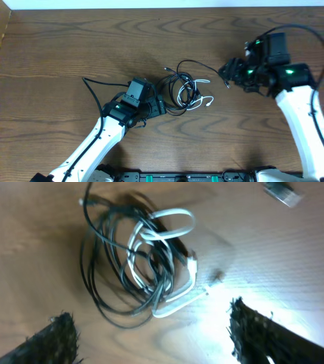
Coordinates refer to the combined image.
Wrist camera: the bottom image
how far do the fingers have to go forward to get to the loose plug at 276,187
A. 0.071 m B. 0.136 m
B
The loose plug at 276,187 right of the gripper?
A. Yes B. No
A
